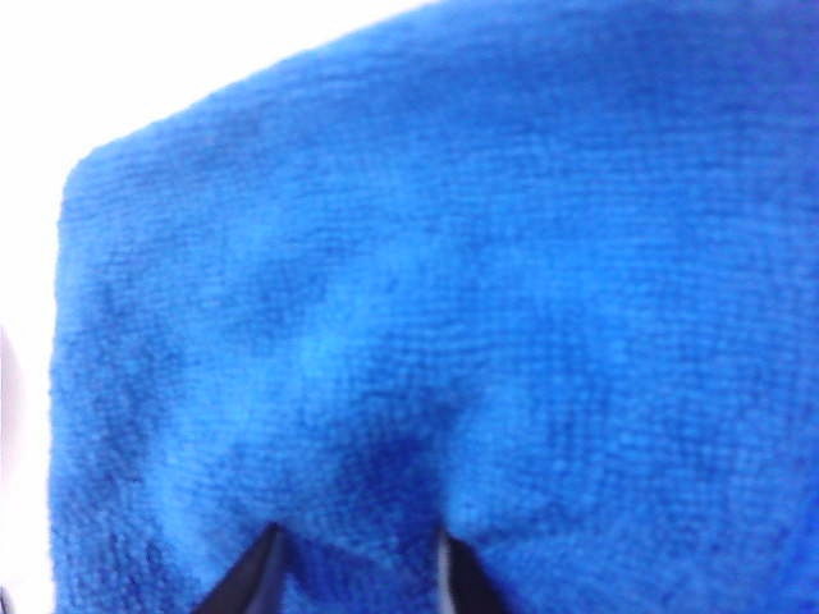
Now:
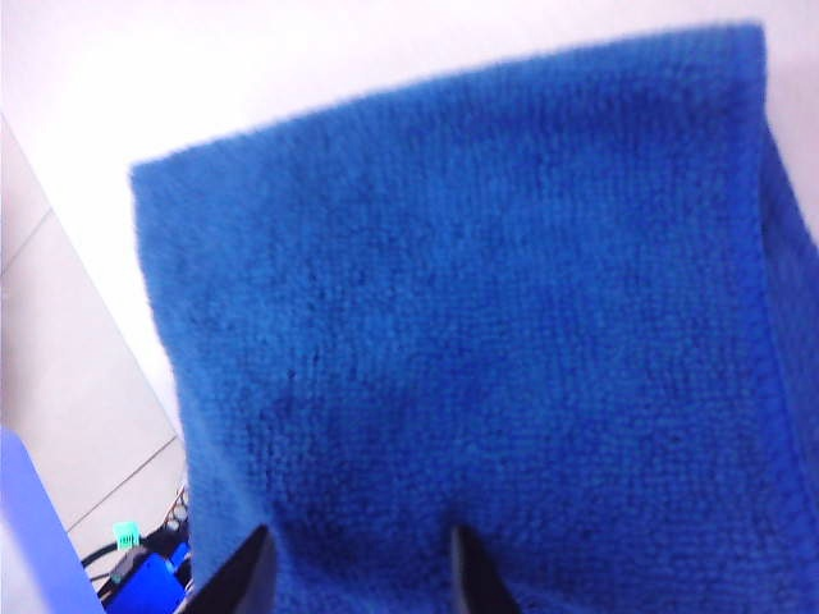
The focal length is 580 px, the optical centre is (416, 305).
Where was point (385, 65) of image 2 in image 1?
[350, 25]
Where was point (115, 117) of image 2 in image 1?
[9, 100]
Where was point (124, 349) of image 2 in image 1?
[18, 402]
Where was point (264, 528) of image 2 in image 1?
on the gripper
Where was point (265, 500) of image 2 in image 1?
moved
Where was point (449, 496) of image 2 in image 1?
moved
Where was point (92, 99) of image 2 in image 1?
out of view
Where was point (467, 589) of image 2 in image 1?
on the gripper
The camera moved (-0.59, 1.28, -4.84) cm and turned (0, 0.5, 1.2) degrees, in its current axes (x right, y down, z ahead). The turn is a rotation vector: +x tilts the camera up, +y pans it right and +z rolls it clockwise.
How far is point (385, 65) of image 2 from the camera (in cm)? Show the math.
In image 1: (350, 25)
Lens distortion: small
Without the rotation = (350, 25) rotated by (0, -0.5, -1.2) degrees = (339, 26)
Parallax in x = 339 - 385 = -46 px
Pixels from centre = 339 - 416 = -77 px
Depth = (focal length * move right - pixels from centre * move ahead) / parallax = (580 * (-0.59) - (-77) * (-4.84)) / (-46) = (-342.2 - 372.68) / (-46) = -714.88 / (-46) = 15.5 cm
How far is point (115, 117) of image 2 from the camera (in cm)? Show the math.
In image 1: (9, 100)
Lens distortion: small
Without the rotation = (9, 100) rotated by (0, -0.5, -1.2) degrees = (-3, 107)
Parallax in x = -3 - 115 = -118 px
Pixels from centre = -3 - 416 = -419 px
Depth = (focal length * move right - pixels from centre * move ahead) / parallax = (580 * (-0.59) - (-419) * (-4.84)) / (-118) = (-342.2 - 2027.96) / (-118) = -2370.16 / (-118) = 20.1 cm
